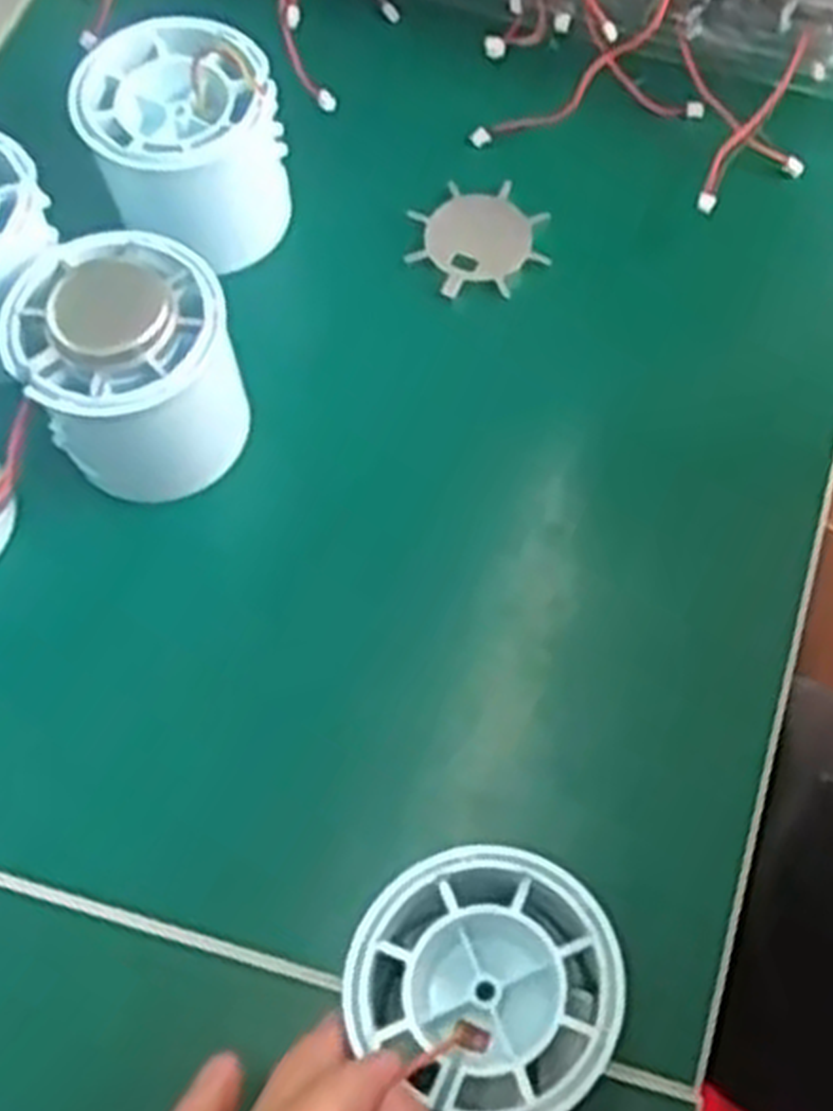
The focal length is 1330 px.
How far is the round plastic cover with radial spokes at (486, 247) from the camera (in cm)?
41.6
